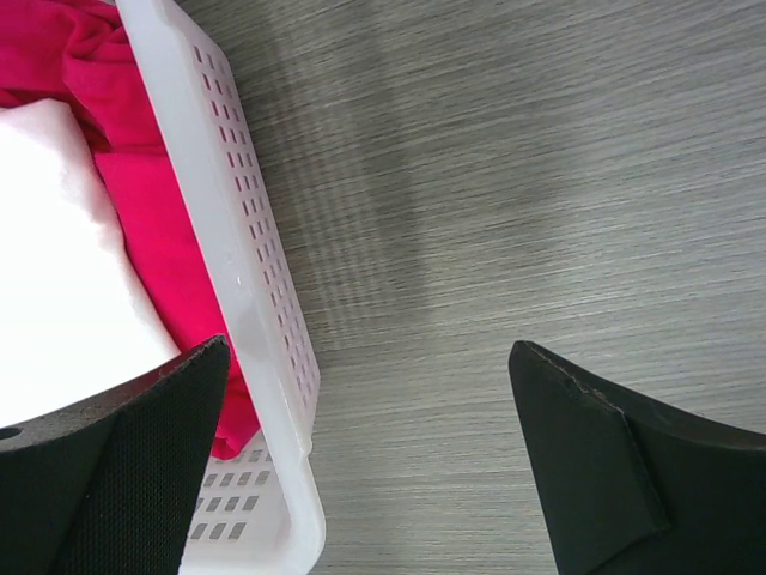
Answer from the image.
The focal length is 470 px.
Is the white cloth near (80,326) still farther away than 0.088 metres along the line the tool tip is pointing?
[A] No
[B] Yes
A
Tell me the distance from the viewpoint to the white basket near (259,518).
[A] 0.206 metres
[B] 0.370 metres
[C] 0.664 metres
A
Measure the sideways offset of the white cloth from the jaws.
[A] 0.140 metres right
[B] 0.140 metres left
B
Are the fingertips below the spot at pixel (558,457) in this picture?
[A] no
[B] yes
A
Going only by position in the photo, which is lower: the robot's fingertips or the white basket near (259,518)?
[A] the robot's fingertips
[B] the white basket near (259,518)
B
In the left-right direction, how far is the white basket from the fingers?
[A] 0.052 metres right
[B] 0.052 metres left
B
